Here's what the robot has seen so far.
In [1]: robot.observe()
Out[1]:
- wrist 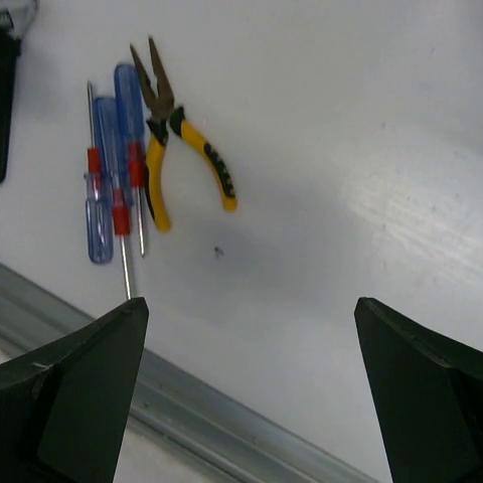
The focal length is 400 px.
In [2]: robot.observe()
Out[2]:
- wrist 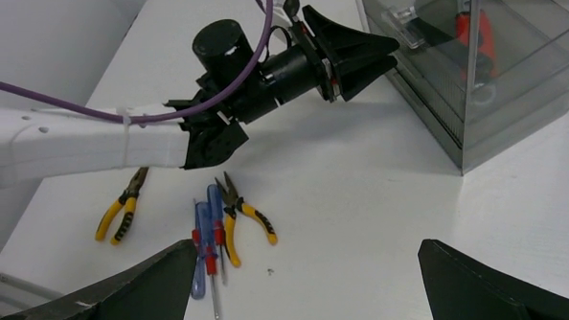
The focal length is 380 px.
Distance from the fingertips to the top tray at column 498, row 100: 0.31 m.
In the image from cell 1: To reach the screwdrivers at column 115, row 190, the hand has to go left.
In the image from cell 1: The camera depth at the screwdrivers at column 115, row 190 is 0.34 m.
